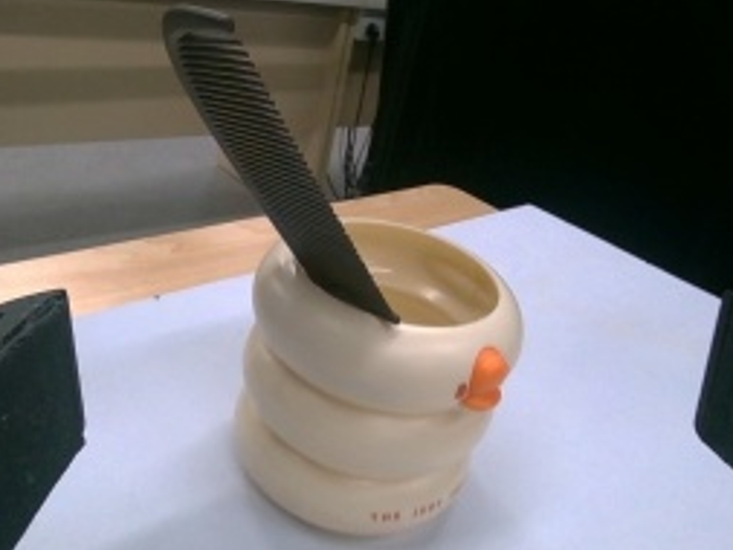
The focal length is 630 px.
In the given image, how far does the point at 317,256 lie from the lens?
0.673 feet

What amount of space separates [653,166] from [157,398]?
115.1cm

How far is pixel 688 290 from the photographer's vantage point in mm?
519

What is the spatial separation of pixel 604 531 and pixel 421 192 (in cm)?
41.8

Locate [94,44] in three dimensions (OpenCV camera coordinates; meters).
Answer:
(-0.606, -0.512, 1.374)

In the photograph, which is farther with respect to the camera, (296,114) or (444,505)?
(296,114)

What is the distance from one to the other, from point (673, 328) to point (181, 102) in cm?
140.2

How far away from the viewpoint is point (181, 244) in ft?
1.51

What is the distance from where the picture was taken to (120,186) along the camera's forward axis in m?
2.03

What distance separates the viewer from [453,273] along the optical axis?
0.883 ft

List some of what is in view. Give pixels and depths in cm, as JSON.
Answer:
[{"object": "black comb", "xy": [267, 151], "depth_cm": 17.6}, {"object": "small orange knob", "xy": [488, 377], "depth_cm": 20.9}]

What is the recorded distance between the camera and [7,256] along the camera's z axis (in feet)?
5.12

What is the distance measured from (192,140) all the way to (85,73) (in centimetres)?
109.4

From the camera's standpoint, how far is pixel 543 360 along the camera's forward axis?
39.3 centimetres

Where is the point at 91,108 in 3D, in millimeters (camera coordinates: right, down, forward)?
(-643, -389, 1438)

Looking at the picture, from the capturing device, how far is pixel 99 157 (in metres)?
2.19

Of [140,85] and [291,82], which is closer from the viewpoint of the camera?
[140,85]

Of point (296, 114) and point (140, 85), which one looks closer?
point (140, 85)
